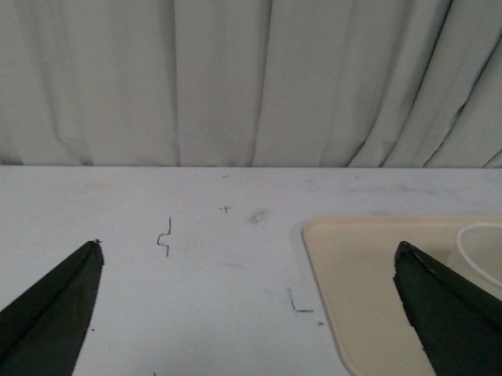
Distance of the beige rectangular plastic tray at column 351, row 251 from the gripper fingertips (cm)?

39.4

